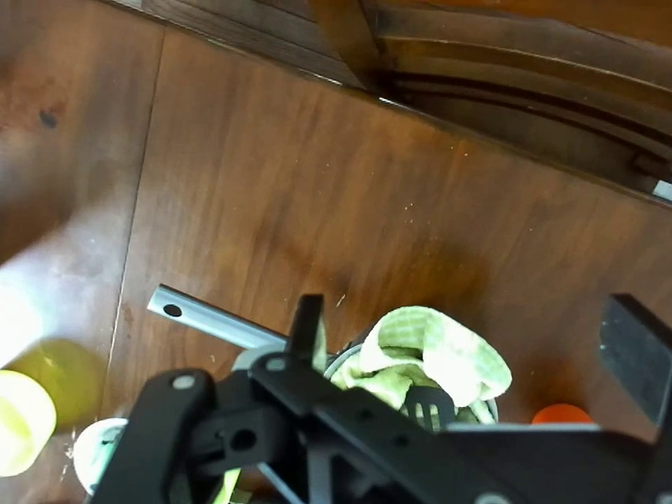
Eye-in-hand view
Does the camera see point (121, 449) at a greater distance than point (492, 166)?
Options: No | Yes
No

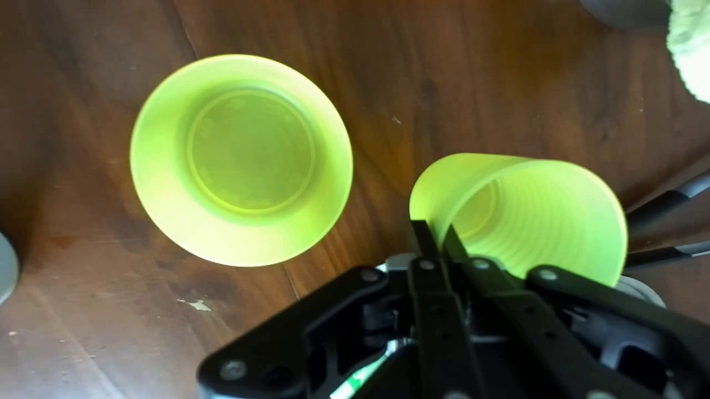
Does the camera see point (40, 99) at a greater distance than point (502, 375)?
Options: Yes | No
Yes

